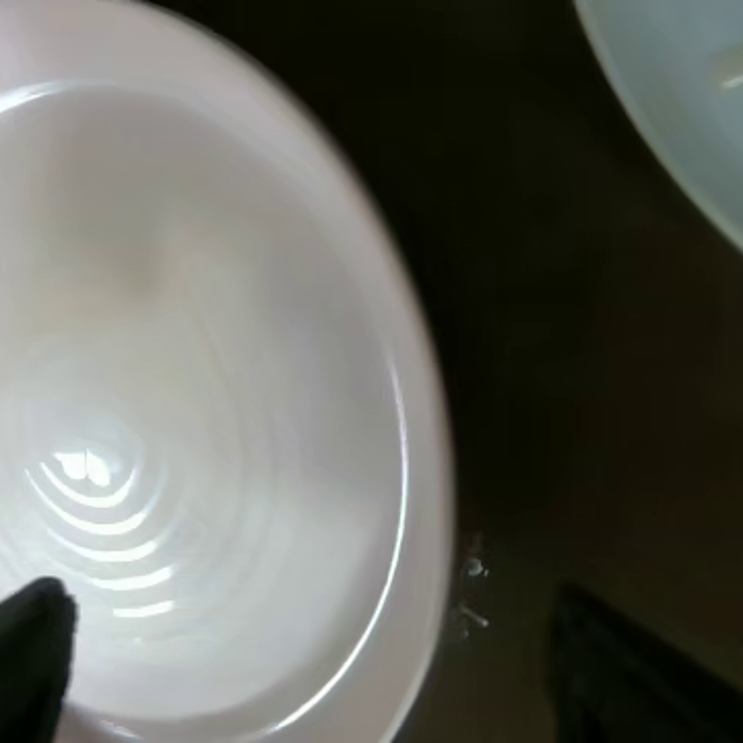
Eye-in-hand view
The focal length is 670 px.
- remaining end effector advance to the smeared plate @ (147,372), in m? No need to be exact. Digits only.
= 0.07
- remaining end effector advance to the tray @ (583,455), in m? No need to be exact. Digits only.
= 0.03
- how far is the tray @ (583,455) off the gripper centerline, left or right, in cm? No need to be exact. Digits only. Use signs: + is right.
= 5
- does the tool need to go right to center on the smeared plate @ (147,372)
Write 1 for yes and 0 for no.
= 0
